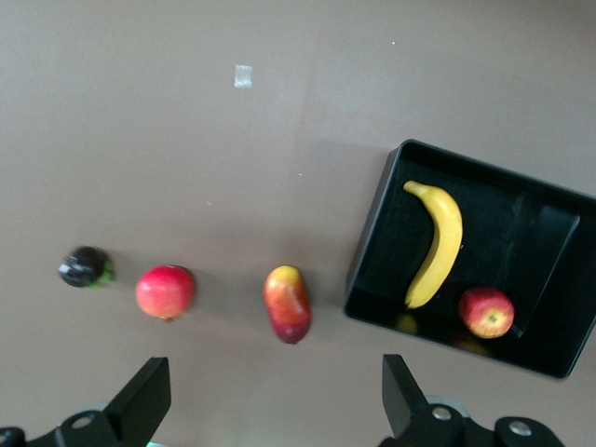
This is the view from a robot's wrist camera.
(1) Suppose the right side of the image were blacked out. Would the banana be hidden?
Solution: yes
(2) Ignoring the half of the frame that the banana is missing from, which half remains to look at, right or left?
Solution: right
